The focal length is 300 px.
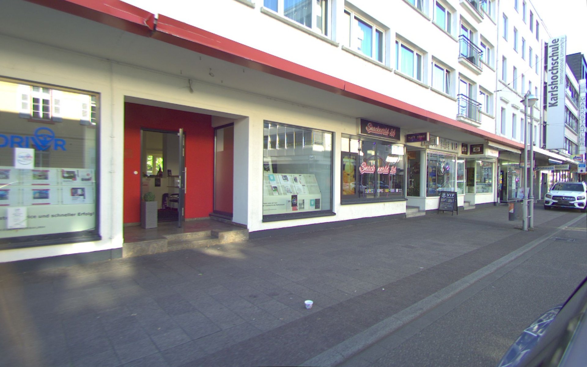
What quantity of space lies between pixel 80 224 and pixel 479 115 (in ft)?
61.9

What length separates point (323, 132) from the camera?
375 inches

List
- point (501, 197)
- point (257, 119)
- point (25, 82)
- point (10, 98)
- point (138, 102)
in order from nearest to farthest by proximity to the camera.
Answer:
point (25, 82)
point (138, 102)
point (257, 119)
point (10, 98)
point (501, 197)

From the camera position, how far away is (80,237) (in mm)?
4915

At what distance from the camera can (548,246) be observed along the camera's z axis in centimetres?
726

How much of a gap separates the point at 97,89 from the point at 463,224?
10.9 metres

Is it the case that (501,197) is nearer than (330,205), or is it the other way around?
(330,205)

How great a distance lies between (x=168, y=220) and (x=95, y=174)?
296 cm

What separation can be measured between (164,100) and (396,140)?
8435 millimetres

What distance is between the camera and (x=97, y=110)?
201 inches

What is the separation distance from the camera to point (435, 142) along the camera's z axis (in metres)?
12.2

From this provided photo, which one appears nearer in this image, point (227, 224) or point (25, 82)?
point (25, 82)

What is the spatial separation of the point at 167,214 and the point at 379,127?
7.39 m

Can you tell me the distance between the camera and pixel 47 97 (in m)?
8.71

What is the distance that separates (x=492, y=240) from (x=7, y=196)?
32.9ft

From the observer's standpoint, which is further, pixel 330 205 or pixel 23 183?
pixel 330 205

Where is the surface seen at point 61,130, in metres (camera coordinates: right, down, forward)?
(-6.73, -1.41, 8.96)

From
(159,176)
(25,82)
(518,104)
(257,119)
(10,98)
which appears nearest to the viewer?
(25,82)

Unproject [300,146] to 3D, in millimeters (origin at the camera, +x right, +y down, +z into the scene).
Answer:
(354, -1084, 10307)

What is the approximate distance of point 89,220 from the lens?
5.16 metres

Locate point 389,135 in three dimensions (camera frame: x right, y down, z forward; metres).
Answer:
(3.54, -1.49, 10.68)

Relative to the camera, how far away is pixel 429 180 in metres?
13.3

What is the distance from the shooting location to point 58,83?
474 centimetres
